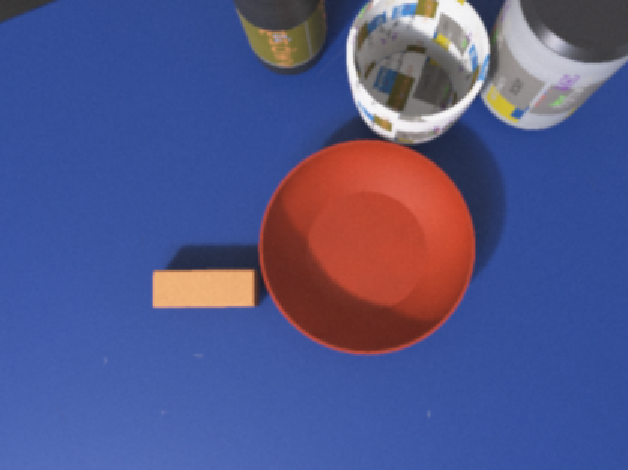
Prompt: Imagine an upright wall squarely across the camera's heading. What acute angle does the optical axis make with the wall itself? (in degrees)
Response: ~7 degrees.

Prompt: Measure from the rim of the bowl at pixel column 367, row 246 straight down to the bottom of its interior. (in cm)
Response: ~2.9 centimeters.

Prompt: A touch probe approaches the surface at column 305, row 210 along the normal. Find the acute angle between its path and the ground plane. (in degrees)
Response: ~53 degrees.

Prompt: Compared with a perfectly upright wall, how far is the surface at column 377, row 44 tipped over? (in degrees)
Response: ~7 degrees.

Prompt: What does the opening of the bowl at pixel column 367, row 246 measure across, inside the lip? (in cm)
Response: ~11.5 centimeters.

